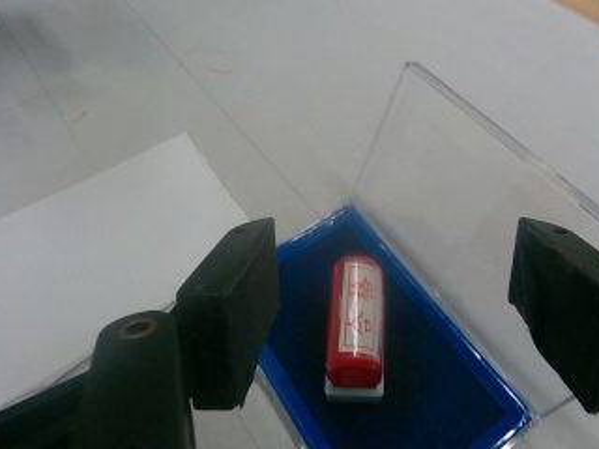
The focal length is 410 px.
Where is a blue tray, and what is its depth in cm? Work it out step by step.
Location: (452, 406)
Edge pixels: (298, 428), (436, 307)
Apparent size = √((436 − 298)² + (428 − 307)²) = 184 px
Physical size ≈ 7.9 cm
Depth = focal length × physical size ÷ apparent size = 410 × 7.9 ÷ 184 = 17.6 cm
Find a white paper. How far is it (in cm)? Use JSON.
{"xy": [83, 260], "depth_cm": 22.0}
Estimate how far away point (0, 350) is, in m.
0.195
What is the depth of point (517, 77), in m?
0.308
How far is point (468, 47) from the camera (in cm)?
32.8
